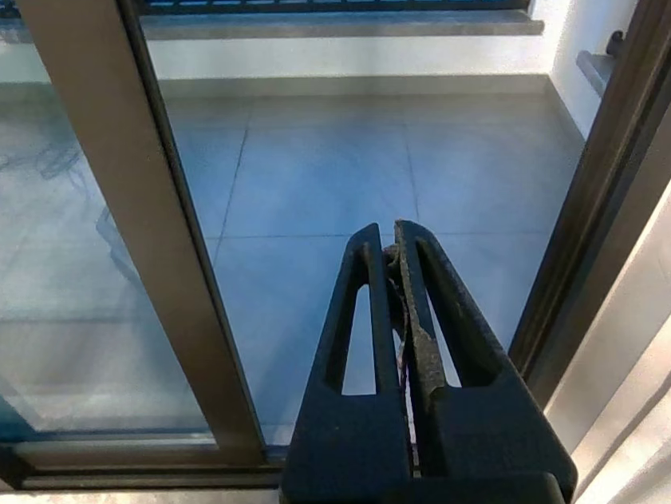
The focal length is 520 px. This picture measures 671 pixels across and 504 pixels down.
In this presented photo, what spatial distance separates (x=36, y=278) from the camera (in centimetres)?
71.1

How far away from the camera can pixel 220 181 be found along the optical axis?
171.7cm

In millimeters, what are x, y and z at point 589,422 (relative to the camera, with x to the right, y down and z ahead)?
(321, 216, 636)

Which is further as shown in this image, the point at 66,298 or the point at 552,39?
the point at 552,39

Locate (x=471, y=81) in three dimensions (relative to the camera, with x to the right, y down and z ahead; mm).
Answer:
(550, -691, 2068)

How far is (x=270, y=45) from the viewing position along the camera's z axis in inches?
76.95

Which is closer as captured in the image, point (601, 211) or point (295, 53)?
point (601, 211)

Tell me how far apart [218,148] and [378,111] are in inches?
24.95

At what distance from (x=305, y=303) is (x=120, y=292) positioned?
0.684 metres

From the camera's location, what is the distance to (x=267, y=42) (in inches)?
76.44

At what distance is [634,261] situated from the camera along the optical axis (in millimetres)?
527

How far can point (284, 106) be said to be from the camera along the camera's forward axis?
6.651 ft

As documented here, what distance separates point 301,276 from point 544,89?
135.8cm

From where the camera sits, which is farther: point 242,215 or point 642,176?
point 242,215

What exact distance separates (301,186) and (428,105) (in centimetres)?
69.8

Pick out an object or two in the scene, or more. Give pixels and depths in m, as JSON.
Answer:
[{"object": "fixed door jamb", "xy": [603, 204], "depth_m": 0.558}, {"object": "stile", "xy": [132, 204], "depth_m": 0.584}]

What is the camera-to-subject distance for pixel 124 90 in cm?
48.8

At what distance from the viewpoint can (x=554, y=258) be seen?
2.144 ft
